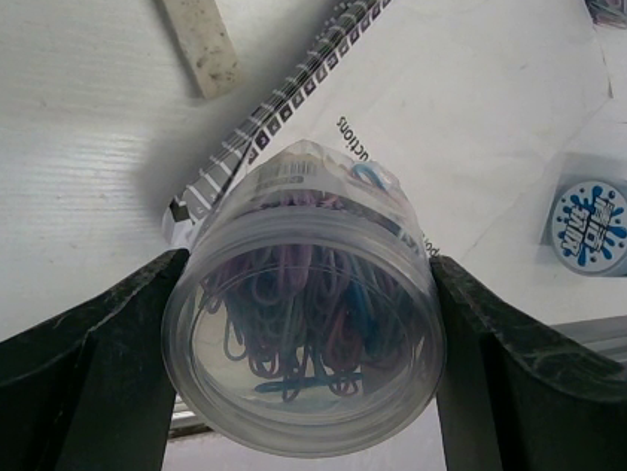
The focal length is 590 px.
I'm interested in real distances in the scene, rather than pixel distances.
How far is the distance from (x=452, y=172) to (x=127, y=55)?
7.23 inches

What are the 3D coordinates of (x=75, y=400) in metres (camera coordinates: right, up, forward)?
(-0.033, -0.023, 0.084)

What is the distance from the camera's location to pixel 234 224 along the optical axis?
0.413ft

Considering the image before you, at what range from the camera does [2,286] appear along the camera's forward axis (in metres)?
0.253

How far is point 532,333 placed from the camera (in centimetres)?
9.2

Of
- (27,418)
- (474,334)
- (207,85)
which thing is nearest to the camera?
(27,418)

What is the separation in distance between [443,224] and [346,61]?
129 mm

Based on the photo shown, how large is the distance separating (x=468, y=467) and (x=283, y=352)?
4.3 centimetres

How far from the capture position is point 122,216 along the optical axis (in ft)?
0.867

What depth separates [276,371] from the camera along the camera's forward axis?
127 millimetres

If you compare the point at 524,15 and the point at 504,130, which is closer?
the point at 524,15

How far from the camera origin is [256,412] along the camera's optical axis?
0.128m

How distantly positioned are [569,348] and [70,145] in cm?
21.7

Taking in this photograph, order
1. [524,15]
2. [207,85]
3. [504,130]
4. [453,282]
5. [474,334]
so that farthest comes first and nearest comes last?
1. [504,130]
2. [524,15]
3. [207,85]
4. [453,282]
5. [474,334]

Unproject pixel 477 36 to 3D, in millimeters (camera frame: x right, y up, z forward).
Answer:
(85, 104, 296)

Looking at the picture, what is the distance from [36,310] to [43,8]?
0.129 meters

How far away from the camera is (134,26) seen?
23.8 centimetres

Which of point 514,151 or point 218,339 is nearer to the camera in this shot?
point 218,339

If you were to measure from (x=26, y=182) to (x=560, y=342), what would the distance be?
0.221 metres

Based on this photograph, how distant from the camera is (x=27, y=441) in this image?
7.2 centimetres

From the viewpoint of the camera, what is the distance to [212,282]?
0.122 meters

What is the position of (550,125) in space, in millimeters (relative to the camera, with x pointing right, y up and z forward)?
(146, 68, 353)

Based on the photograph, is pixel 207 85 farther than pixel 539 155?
No
